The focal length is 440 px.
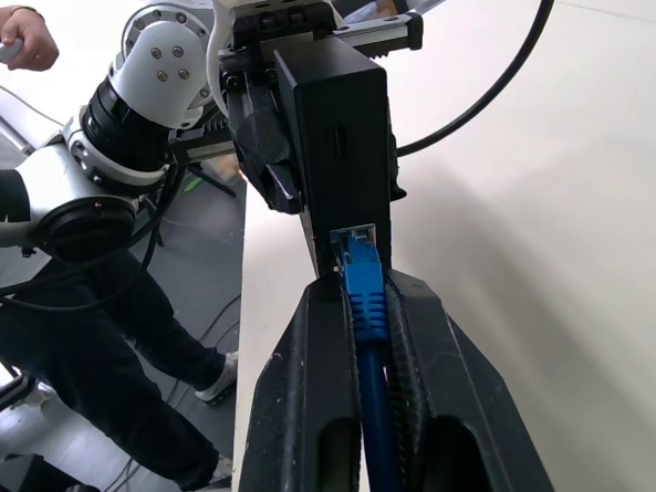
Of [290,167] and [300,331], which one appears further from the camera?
[290,167]

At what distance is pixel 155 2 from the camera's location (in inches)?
8.40

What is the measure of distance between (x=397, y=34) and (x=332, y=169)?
0.288 feet

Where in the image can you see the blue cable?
(365,312)

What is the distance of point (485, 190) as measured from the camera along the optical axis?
30.0 cm

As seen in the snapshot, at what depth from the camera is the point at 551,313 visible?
215 mm

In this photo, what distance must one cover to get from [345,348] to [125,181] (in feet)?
0.810

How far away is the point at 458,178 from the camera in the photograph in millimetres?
321

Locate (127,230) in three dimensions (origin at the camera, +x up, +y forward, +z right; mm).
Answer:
(10, 285, -133)

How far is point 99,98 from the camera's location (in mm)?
245

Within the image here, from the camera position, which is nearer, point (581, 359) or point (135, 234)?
point (581, 359)

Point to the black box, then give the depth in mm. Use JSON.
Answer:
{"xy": [337, 157], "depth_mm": 95}

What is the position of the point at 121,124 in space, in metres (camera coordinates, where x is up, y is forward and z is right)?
(0.070, 0.245, -0.118)

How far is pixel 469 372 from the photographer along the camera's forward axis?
6.5cm

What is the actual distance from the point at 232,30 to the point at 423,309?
12.0cm

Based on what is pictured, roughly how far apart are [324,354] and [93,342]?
839 millimetres

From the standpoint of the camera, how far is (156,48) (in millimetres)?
217

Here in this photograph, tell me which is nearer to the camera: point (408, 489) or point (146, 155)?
point (408, 489)

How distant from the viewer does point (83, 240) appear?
0.269 m
